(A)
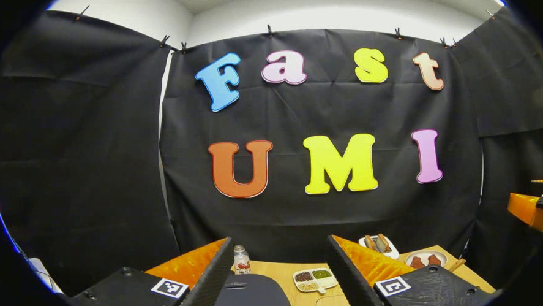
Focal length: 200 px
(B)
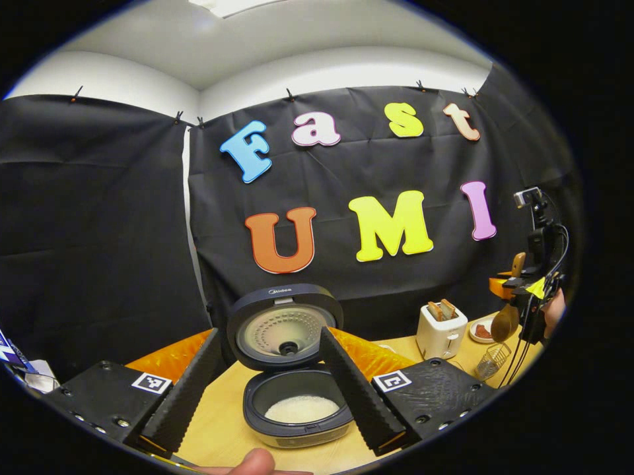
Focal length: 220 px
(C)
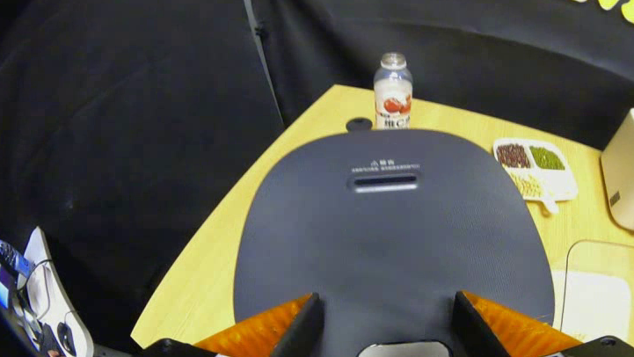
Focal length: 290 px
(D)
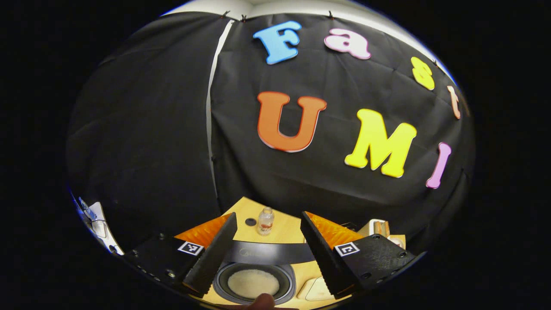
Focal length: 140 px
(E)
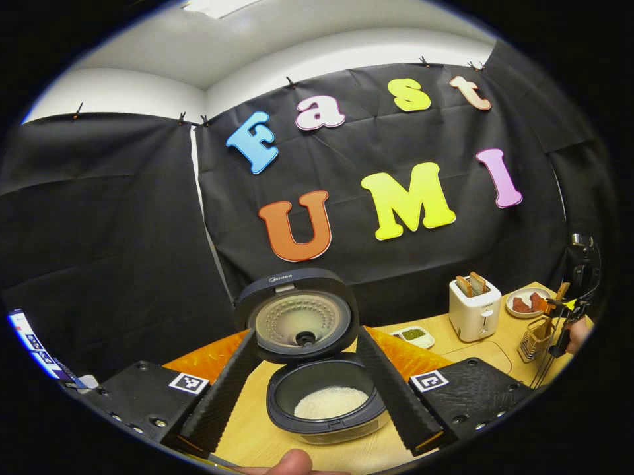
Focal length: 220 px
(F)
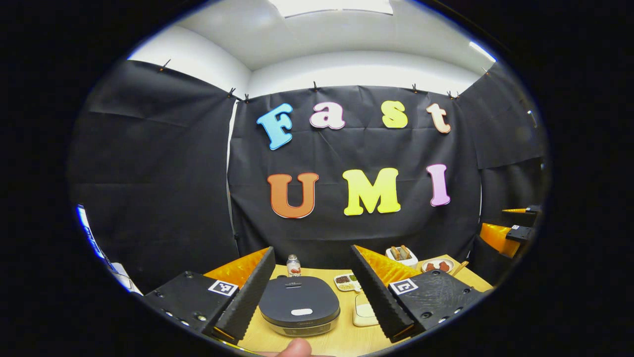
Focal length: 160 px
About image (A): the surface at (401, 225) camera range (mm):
712
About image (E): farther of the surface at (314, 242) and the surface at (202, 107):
surface at (202, 107)
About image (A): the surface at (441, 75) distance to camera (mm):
661
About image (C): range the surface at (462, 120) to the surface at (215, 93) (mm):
672
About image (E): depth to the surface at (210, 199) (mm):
957
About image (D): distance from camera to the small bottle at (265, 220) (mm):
415
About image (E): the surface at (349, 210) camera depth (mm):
812
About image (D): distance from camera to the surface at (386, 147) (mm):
449
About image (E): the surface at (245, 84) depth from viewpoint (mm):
1196
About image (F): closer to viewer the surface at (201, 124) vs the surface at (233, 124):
surface at (201, 124)
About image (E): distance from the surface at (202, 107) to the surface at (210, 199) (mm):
1232
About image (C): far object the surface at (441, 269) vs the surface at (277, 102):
surface at (277, 102)
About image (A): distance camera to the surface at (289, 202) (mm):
815
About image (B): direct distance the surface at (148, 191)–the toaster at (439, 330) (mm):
1178
